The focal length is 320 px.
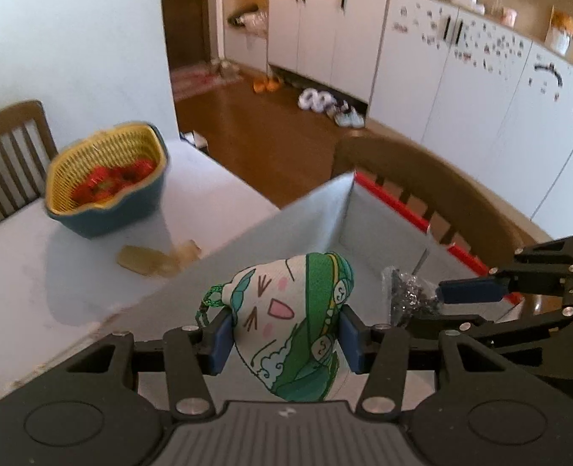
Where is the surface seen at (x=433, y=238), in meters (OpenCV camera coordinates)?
(0.134, 0.005, 0.267)

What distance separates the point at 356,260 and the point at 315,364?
24.9 centimetres

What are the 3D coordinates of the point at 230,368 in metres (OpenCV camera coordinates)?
(-0.052, 0.127, 0.276)

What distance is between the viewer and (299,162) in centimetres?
174.8

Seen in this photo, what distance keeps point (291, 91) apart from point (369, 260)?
233.9 centimetres

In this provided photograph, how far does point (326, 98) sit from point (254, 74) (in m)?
0.839

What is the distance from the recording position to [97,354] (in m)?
0.076

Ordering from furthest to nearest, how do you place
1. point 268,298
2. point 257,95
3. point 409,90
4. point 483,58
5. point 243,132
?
point 257,95, point 243,132, point 409,90, point 483,58, point 268,298

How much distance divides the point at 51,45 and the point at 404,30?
5.505 feet

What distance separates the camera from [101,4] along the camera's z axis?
0.721 metres

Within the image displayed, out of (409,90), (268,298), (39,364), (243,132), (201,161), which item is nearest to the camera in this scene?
(268,298)

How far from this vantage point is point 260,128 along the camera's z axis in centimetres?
198.0

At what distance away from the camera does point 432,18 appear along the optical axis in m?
1.248

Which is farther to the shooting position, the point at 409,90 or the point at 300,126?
the point at 300,126

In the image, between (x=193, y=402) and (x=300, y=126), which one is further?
(x=300, y=126)

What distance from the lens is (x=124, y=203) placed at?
32.8 cm

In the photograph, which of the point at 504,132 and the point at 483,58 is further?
the point at 504,132

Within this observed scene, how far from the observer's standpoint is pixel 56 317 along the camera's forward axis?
29.2 centimetres

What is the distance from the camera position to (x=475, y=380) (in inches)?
2.41

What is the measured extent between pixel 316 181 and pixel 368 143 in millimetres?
1135

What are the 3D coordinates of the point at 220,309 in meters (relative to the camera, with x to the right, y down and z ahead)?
(-0.030, 0.035, 0.140)

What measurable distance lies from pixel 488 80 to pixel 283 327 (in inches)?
67.18

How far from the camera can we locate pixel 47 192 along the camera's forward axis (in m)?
0.319
